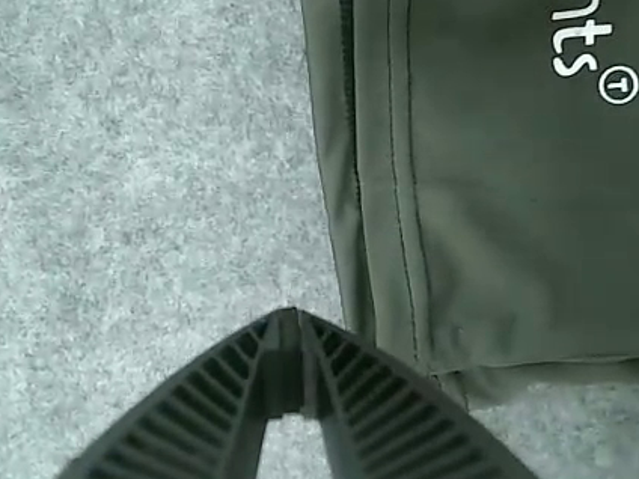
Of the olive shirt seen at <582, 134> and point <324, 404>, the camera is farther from the olive shirt seen at <582, 134>.
